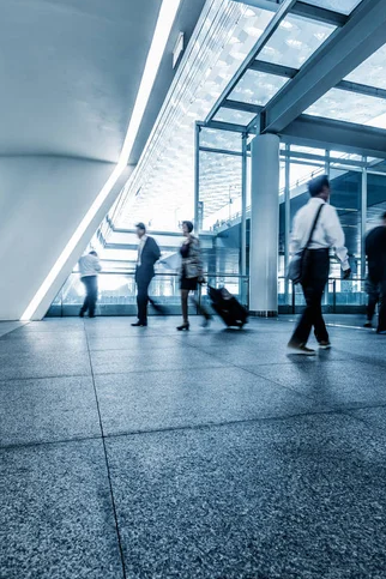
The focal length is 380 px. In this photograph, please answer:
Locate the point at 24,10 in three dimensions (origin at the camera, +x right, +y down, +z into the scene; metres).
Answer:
(-1.51, -2.50, 3.47)

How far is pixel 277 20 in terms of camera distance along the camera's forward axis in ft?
21.5

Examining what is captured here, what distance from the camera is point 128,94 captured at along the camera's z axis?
203 inches

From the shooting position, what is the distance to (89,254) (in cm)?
1030

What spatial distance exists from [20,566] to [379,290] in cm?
720

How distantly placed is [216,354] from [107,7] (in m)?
3.47

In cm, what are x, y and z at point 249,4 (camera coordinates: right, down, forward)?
(93, -467, 647)

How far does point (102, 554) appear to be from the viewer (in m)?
0.85

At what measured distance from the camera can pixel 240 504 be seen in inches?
42.8

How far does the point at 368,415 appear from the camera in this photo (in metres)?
1.99

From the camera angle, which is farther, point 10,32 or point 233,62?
point 233,62

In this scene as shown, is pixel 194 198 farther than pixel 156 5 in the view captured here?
Yes

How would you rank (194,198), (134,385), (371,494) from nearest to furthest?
(371,494) → (134,385) → (194,198)

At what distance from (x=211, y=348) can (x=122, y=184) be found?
5.56 meters

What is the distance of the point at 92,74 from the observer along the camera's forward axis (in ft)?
15.0

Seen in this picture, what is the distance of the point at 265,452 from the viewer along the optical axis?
1.47 m

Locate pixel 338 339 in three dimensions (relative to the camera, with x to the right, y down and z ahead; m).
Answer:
(2.17, 0.76, 5.65)

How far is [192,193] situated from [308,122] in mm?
4120

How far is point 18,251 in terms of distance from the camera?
7.61 metres

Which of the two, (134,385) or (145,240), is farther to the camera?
(145,240)

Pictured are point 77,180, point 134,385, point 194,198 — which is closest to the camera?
point 134,385

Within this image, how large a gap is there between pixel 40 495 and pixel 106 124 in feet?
19.5

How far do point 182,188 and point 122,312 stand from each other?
32.5 ft
